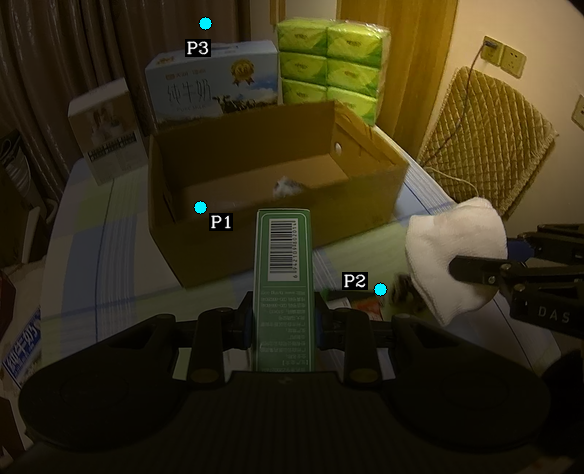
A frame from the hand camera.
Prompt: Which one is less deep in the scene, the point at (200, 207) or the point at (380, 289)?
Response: point at (380, 289)

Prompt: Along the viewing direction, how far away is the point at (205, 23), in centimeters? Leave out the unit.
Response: 102.4

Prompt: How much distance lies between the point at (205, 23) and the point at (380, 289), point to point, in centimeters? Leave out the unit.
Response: 141.2

